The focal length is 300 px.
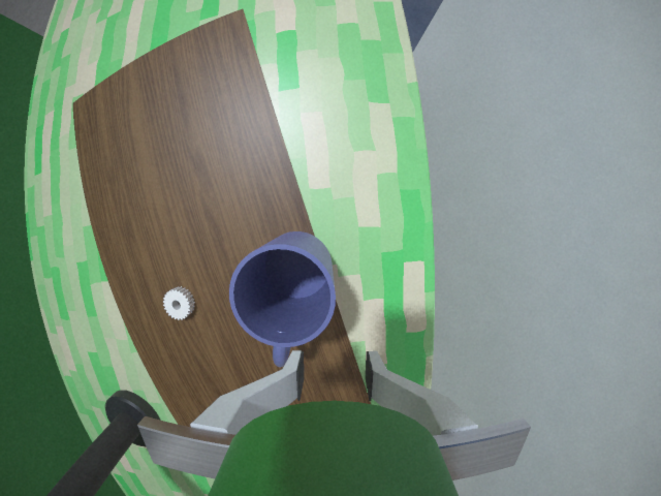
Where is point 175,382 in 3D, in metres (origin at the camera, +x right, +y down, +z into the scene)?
(-0.189, 0.164, 0.304)

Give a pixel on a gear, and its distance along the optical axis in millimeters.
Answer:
(175, 305), 283 millimeters

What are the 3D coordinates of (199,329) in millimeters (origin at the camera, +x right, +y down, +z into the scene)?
(-142, 88, 295)

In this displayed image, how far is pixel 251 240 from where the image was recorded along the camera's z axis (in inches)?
11.15

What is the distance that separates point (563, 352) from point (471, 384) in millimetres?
391

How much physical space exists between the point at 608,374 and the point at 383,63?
1.537 ft

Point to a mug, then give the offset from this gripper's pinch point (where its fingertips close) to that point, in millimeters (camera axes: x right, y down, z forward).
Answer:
(284, 292), offset (-47, -12, 152)

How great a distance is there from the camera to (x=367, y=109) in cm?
27.0

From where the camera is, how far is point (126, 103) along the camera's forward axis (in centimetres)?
26.0

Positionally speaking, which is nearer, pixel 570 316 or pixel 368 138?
pixel 368 138

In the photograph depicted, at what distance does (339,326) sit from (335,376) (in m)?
0.061

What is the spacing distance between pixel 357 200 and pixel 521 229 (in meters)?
0.365

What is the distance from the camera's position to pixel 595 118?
244 millimetres

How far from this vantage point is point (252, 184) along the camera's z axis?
276mm

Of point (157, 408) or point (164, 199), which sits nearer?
point (164, 199)

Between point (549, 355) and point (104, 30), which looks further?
point (549, 355)

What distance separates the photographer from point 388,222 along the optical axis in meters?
0.284

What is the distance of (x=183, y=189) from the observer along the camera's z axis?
0.904ft

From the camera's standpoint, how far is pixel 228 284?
28.9 centimetres
